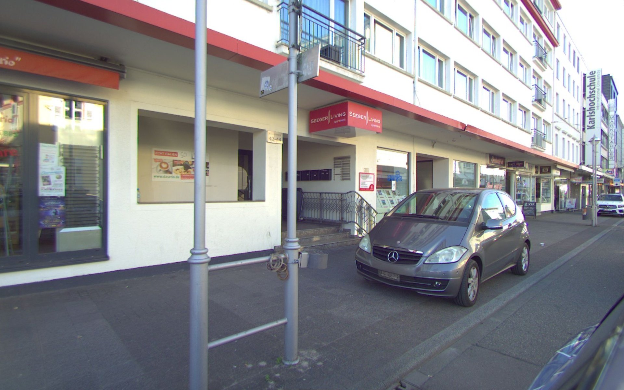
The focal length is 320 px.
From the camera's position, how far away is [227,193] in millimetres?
14960

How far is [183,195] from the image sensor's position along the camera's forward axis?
7792 mm

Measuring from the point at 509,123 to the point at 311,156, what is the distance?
13.6m

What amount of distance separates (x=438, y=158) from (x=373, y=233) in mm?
9587

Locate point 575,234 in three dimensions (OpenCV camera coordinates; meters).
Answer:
(9.72, 1.52, 11.73)

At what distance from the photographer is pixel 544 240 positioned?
10220 millimetres

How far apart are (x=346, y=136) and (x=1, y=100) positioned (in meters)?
9.63

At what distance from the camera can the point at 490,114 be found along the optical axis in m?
15.9

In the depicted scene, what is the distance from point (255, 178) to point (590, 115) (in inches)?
1675

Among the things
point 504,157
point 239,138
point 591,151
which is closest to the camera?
point 239,138

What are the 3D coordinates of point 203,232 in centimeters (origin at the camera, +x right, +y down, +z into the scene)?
(-195, 75, 605)

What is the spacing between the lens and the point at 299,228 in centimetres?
829

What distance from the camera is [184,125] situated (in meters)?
7.81

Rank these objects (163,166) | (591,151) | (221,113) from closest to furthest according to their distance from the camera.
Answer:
1. (221,113)
2. (163,166)
3. (591,151)

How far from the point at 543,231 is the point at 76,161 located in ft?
49.4

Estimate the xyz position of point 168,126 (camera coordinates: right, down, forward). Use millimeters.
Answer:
(-3287, -1475, 7585)

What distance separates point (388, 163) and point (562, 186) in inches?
836

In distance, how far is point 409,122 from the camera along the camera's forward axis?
930 cm

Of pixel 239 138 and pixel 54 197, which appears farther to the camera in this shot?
pixel 239 138

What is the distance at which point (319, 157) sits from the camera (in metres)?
10.2

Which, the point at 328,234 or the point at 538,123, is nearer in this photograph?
the point at 328,234

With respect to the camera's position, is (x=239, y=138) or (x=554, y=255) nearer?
(x=554, y=255)

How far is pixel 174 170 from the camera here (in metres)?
7.67
